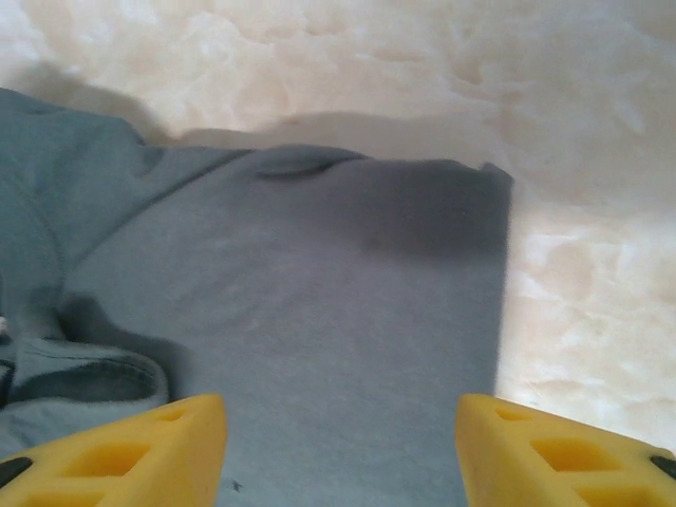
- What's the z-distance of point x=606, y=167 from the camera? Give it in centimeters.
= 17.4
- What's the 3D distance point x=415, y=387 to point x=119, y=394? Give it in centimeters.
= 13.3
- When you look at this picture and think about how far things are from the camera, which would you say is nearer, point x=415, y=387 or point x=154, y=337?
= point x=415, y=387
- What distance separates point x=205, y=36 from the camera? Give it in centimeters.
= 21.4
